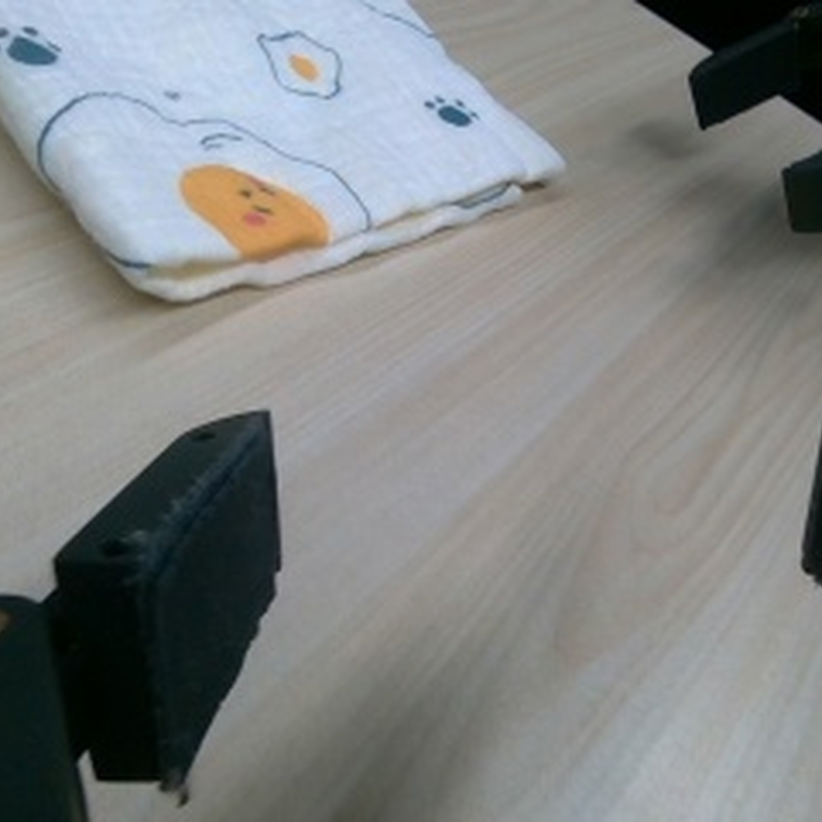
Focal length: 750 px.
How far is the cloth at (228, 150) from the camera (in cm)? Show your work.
Real span ≈ 15.9 cm
Opposite edges: (22, 150), (556, 150)
Span in pixels = 556 - 22 = 534 px
Depth = focal length · real span / span in pixels = 750 · 15.9 / 534 = 22.3 cm
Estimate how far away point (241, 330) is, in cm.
17.9
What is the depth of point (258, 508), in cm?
8.8
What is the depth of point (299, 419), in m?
0.17
